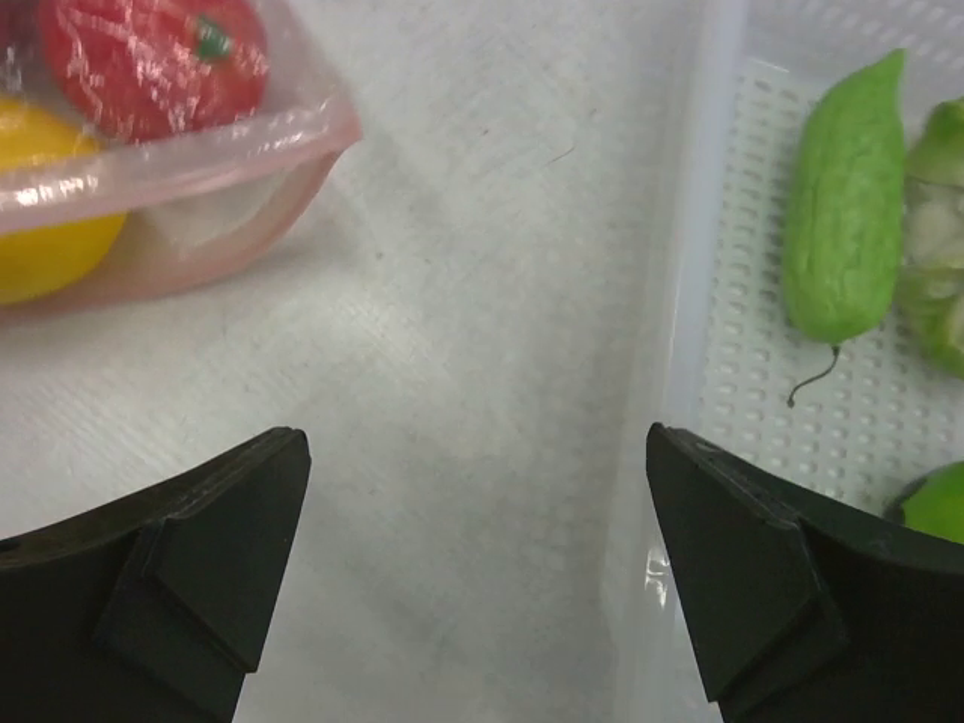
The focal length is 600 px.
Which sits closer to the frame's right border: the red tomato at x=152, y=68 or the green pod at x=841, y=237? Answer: The green pod
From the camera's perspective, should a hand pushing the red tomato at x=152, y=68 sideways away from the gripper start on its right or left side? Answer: Right
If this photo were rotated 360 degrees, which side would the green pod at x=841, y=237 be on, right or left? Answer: Right
